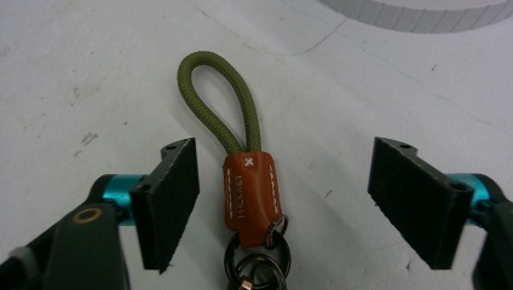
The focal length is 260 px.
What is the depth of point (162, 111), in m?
0.143
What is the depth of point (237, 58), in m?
0.150
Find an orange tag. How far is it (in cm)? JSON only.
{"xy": [252, 193], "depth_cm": 11.1}
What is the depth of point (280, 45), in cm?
15.1
